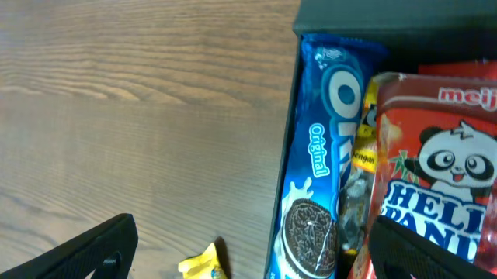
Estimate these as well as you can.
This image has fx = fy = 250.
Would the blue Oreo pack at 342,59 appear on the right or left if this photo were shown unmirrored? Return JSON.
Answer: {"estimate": "right"}
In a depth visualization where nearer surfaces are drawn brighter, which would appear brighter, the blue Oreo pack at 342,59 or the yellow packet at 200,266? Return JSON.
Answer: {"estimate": "the blue Oreo pack"}
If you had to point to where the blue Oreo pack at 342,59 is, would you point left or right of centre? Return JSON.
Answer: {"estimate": "right"}
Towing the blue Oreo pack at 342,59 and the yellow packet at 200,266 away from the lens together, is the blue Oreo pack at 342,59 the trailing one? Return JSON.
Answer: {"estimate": "yes"}
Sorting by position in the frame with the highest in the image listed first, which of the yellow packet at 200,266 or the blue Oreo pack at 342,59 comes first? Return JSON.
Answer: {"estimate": "the blue Oreo pack"}
